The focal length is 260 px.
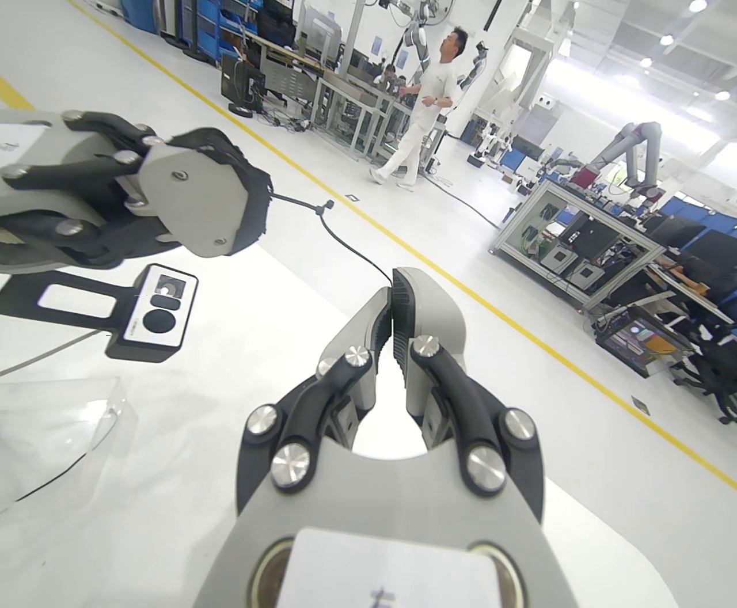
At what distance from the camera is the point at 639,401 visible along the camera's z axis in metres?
2.002

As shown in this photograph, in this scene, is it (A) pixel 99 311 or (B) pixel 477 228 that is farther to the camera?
(B) pixel 477 228

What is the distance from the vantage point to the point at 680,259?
2.363m

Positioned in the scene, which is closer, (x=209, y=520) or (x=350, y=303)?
(x=209, y=520)

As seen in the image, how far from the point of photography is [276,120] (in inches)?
124.44

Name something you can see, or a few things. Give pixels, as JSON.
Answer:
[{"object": "zip tie", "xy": [345, 243]}]

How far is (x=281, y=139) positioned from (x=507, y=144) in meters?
4.904

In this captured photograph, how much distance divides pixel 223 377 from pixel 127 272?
22.3 centimetres

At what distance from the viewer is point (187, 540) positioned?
0.219 metres

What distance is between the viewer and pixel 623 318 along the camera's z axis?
2.405 m

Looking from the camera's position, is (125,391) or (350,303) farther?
(350,303)

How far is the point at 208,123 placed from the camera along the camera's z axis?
237.8 centimetres

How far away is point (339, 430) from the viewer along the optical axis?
75 mm

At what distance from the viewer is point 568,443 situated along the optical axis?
1.409m

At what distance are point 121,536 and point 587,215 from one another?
361.6 centimetres

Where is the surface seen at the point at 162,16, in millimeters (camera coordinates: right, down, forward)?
(-3180, -3738, 3538)

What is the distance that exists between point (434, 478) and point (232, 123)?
3.463 metres

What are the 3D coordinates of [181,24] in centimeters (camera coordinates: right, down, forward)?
(-293.7, -365.2, 357.9)
